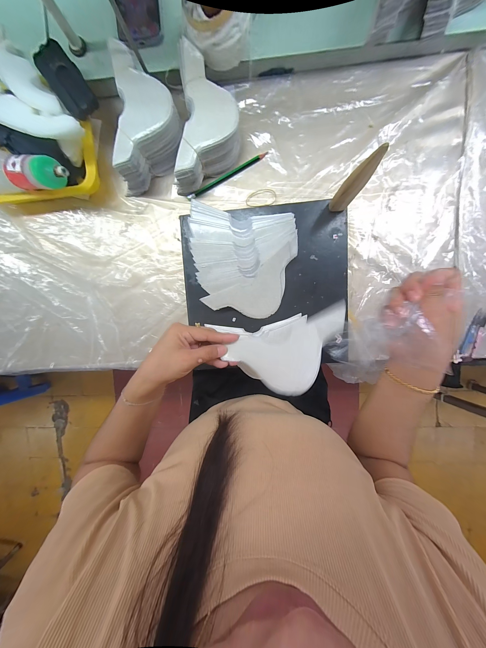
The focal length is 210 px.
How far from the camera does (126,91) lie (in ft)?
1.080

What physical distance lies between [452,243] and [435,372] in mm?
290

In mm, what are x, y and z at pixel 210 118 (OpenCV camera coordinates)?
(-52, -325, 336)

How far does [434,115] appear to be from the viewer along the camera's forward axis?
1.180 feet

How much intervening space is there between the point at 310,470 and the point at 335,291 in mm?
290

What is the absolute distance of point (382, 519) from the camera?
0.631 feet

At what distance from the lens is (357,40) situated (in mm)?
340

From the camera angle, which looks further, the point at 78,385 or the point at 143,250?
the point at 78,385

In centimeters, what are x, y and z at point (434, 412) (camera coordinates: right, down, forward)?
(101.8, 46.9, 112.6)

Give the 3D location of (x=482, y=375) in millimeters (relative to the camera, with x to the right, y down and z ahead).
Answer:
(1168, 250, 1034)

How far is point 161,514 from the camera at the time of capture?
194 millimetres

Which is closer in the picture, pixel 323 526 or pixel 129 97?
pixel 323 526

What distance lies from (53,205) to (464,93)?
0.773 metres

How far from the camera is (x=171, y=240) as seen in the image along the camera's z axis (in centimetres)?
42.4

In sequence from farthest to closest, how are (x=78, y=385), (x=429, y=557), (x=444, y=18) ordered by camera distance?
(x=78, y=385) > (x=444, y=18) > (x=429, y=557)

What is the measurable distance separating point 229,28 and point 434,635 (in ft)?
2.231

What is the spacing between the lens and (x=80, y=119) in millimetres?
360

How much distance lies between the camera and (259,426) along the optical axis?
10.54 inches

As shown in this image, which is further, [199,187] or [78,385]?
[78,385]

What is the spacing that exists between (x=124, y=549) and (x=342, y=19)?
0.754 meters

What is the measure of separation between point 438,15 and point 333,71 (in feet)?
0.462

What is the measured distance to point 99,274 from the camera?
1.370 ft

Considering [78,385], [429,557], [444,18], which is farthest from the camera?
[78,385]
